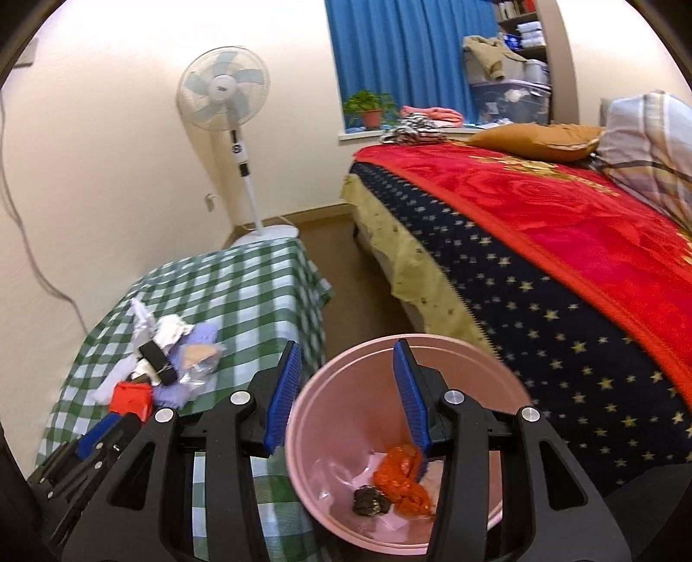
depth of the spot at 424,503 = 0.291 meters
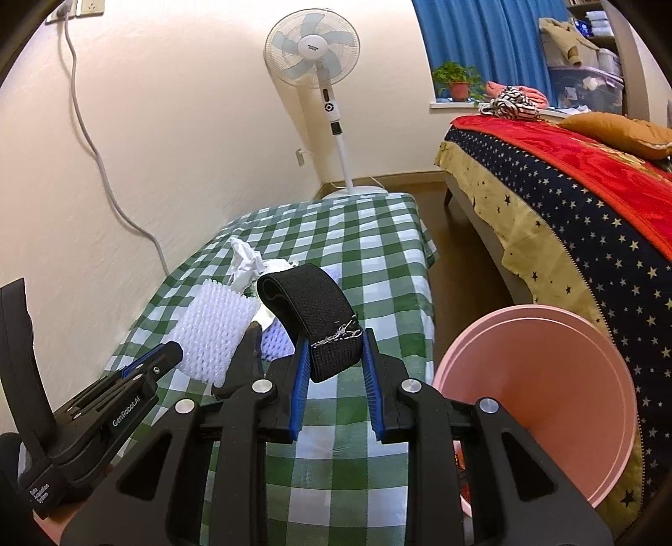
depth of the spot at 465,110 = 1.141 meters
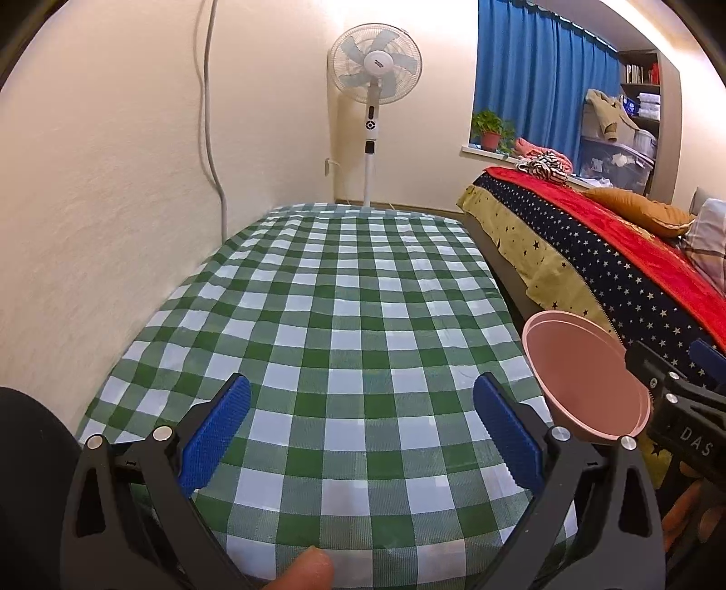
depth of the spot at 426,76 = 1.171 meters
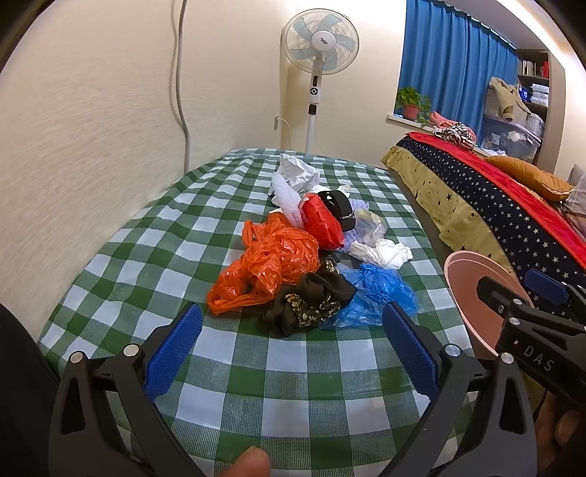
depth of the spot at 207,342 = 0.165 meters
